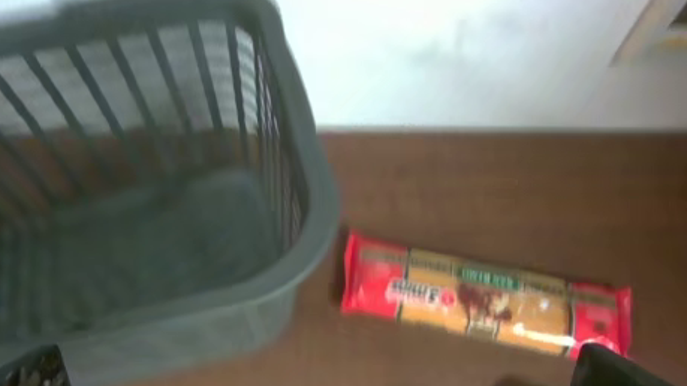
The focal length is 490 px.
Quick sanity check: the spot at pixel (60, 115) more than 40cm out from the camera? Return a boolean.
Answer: True
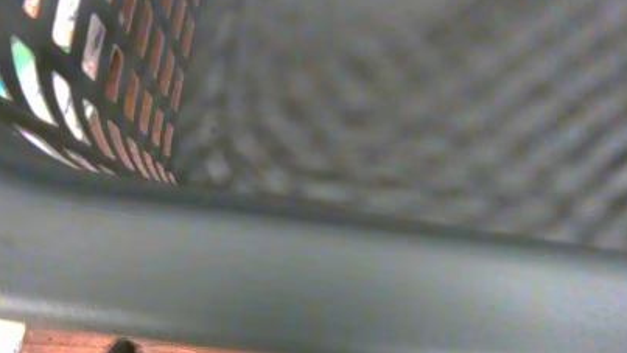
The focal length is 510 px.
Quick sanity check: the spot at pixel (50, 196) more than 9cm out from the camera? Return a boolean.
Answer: False
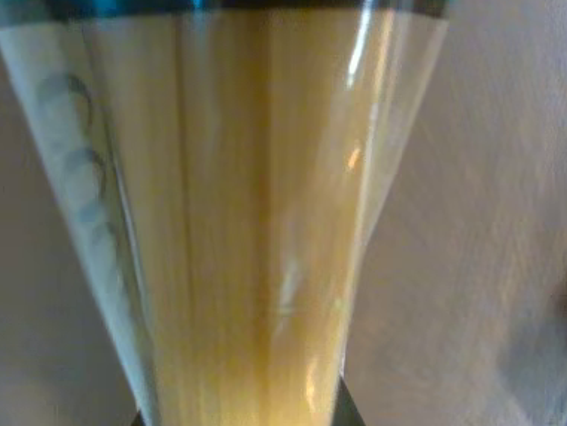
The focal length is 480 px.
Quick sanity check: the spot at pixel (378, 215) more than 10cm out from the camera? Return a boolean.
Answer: True
